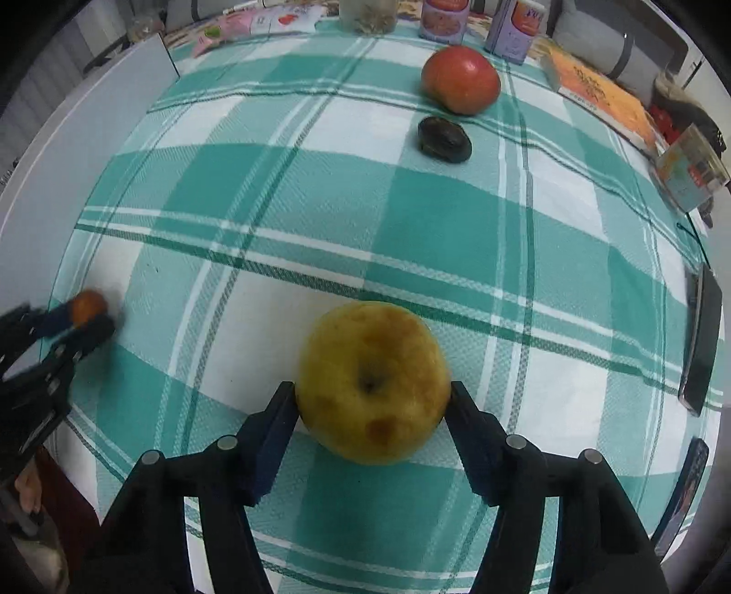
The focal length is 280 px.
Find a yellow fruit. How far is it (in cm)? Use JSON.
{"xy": [371, 388], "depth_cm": 9.3}
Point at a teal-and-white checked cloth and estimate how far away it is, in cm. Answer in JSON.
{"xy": [275, 190], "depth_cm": 16.6}
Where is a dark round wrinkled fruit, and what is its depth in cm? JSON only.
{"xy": [442, 139], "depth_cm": 15.2}
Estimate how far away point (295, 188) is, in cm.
16.6
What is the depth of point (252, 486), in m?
0.063
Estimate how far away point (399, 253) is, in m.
0.156
